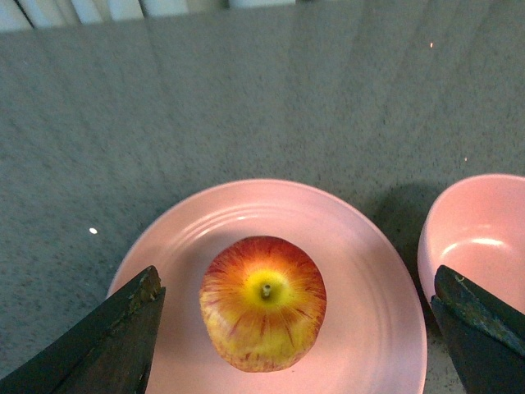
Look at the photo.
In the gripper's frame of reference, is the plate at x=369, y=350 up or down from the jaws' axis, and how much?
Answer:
Down by 12 cm
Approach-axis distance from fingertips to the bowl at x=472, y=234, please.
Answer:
About 13 cm
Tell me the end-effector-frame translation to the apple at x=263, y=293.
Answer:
Left by 1 cm / down by 5 cm / forward by 4 cm
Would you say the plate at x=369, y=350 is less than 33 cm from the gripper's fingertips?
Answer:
Yes
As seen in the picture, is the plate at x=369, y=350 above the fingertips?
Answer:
No
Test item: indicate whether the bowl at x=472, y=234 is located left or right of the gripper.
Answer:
Right
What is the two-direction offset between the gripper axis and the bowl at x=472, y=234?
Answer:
Right by 16 cm / down by 8 cm
